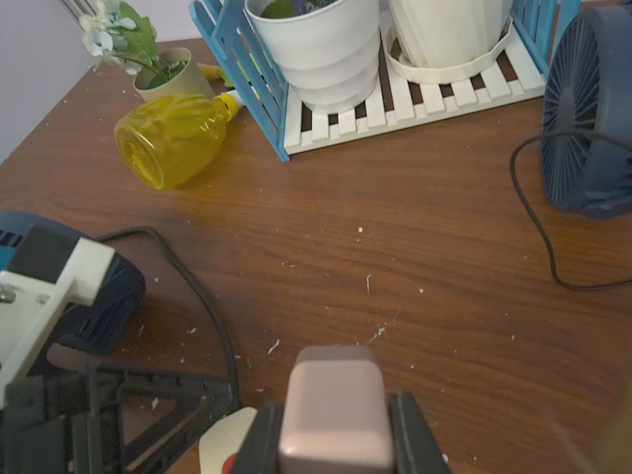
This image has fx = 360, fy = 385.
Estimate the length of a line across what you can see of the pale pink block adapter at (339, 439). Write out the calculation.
Physical size: about 2.3 cm
Edges: (279, 439), (393, 439)
Size in pixels = 393 - 279 = 114 px
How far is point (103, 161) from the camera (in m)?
0.537
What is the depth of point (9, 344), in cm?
19.0
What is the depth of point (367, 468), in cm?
7.1
